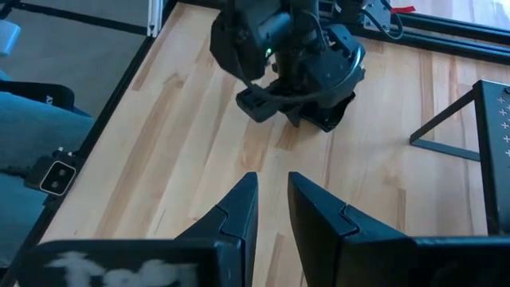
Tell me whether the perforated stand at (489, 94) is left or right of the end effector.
Easy: right.
